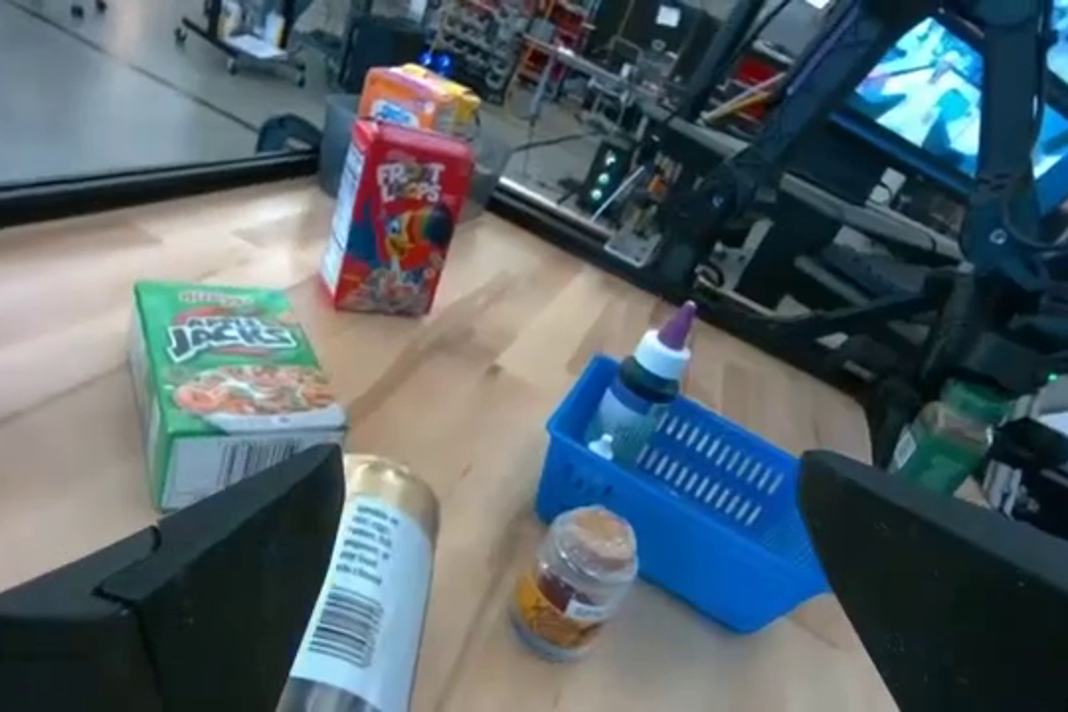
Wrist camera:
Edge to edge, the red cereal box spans 9.0 centimetres.
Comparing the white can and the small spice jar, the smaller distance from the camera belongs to the white can.
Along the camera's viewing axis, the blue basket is 45.6 centimetres out.
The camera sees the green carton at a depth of 31.2 centimetres.
